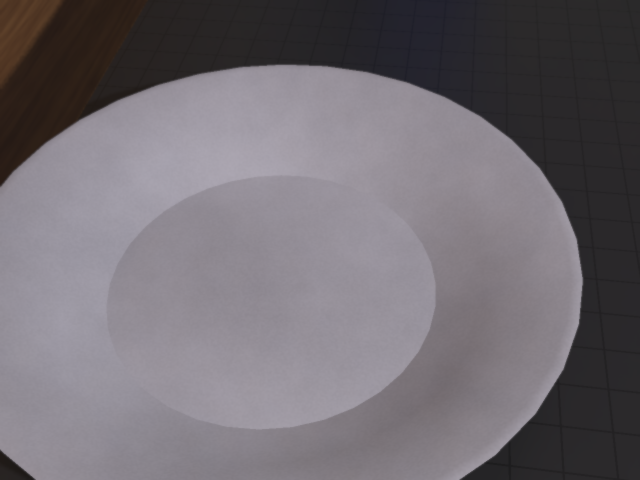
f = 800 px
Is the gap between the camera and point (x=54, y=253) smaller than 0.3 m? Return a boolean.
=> true
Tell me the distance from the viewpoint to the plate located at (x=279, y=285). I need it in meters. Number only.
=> 0.245
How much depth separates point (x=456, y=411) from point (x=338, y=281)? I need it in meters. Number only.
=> 0.046
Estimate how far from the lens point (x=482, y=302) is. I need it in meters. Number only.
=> 0.230
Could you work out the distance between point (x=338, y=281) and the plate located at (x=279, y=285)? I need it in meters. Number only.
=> 0.018
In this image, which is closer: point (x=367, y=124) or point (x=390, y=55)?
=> point (x=367, y=124)
